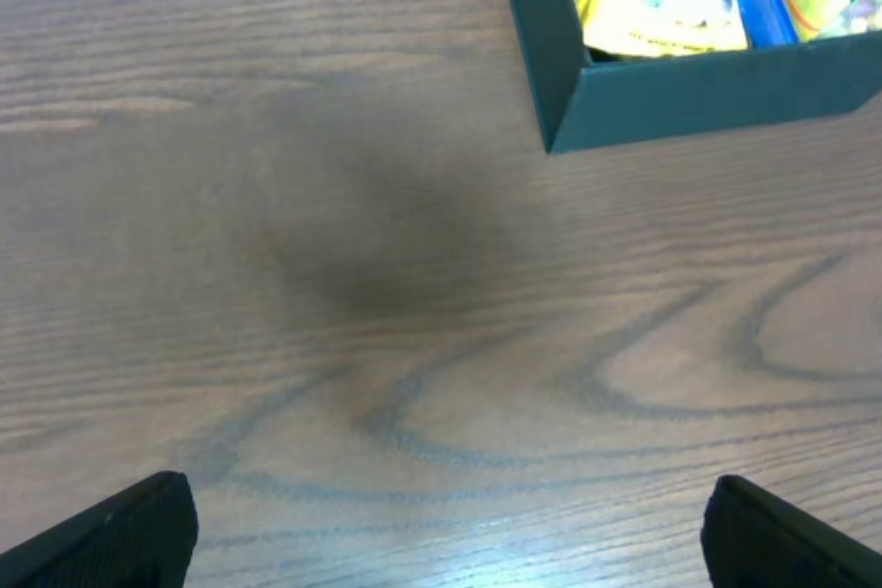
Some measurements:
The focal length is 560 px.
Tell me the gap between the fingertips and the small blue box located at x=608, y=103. About 10.1 inches straight-line.
